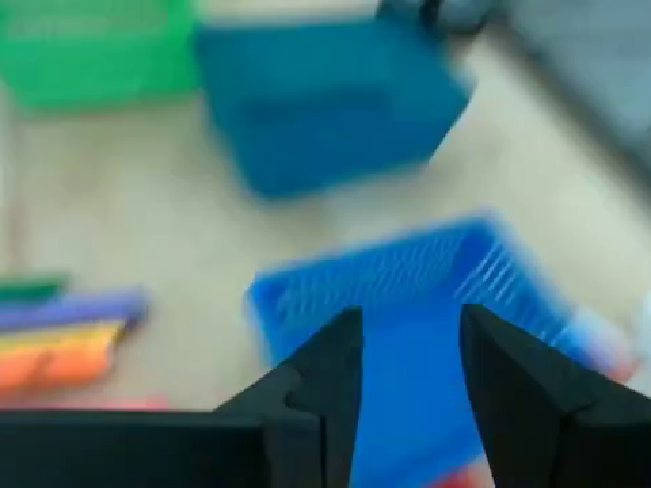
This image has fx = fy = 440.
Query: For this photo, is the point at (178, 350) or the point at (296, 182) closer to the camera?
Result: The point at (178, 350)
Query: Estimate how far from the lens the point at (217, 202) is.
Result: 31.3 centimetres
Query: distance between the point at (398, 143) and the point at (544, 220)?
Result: 13.9 centimetres
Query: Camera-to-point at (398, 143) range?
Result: 33.1 centimetres
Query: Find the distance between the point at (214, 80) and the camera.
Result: 30.4 centimetres
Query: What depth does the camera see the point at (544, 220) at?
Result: 35.0 centimetres
